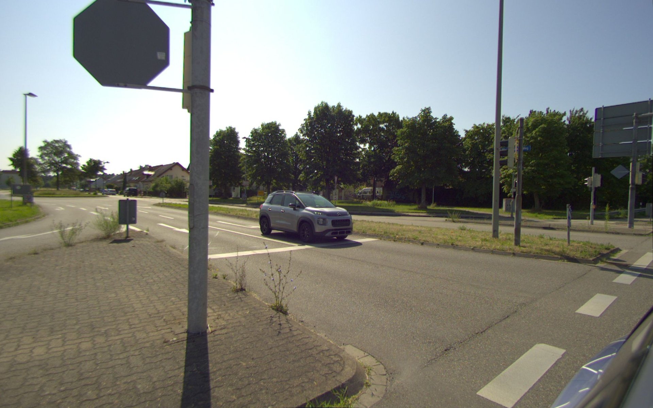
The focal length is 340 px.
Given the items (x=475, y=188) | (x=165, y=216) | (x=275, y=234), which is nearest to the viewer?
(x=275, y=234)

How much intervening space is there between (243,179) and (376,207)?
26967 mm

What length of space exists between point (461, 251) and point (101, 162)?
74.9 metres

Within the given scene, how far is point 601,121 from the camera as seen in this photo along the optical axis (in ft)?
64.0

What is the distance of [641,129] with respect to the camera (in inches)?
706

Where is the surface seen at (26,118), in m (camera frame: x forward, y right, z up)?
(26.54, -23.26, 6.21)

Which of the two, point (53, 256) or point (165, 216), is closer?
point (53, 256)

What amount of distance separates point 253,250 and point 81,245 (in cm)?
452

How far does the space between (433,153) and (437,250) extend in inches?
961

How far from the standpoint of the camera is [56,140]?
7807 cm

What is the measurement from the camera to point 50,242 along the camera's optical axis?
10.0m

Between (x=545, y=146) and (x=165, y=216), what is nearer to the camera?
(x=165, y=216)

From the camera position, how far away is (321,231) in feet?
34.5

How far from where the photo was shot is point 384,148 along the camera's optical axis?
5899 cm

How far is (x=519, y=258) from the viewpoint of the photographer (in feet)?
27.6

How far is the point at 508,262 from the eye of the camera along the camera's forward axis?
25.3ft

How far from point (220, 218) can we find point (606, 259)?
1755cm

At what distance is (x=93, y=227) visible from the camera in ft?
33.8

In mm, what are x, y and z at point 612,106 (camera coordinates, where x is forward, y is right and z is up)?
(19161, 16446, 5098)

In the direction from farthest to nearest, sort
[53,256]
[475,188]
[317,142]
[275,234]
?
[475,188] > [317,142] > [275,234] > [53,256]

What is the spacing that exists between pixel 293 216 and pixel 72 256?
6113 millimetres

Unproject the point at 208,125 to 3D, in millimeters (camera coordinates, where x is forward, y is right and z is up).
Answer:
(3486, -1168, 740)
